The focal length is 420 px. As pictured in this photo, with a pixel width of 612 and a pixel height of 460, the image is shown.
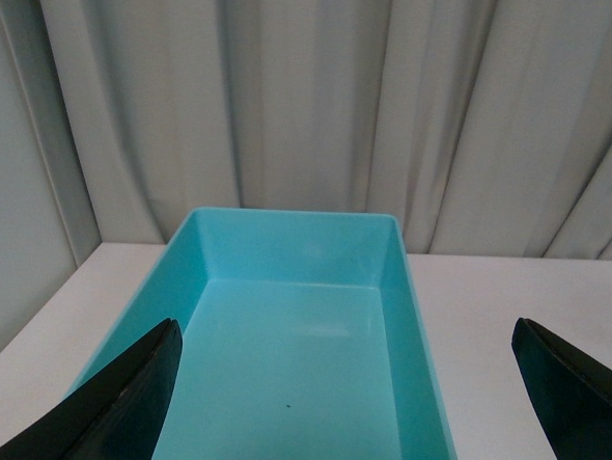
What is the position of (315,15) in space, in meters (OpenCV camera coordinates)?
(0.010, -0.214, 0.413)

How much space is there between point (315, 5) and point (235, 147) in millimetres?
182

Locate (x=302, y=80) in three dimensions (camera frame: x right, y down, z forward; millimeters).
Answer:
(-4, -162, 450)

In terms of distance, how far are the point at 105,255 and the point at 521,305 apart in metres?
0.549

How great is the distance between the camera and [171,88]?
47.1cm

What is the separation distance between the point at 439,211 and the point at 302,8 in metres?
0.301

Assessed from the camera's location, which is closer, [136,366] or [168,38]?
[136,366]

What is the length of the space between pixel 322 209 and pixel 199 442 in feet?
1.030

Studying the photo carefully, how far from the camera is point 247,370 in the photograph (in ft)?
1.328

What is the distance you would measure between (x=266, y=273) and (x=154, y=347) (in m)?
0.437

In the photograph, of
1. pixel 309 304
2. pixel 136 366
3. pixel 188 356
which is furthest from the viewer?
pixel 309 304

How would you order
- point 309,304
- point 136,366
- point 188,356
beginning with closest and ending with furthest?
point 136,366, point 188,356, point 309,304

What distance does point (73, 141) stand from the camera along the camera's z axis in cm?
51.1

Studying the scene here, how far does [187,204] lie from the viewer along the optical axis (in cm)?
54.8

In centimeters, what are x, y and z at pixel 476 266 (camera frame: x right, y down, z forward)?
(23.5, 5.0, 57.0)

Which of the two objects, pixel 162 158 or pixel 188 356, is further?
pixel 162 158

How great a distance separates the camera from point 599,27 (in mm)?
409

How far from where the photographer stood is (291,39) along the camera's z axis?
427mm

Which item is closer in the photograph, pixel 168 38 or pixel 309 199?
pixel 168 38

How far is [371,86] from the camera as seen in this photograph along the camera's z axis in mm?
466

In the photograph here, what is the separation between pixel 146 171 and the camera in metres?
0.537

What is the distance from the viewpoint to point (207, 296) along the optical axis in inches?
19.74

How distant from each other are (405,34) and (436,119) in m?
0.104
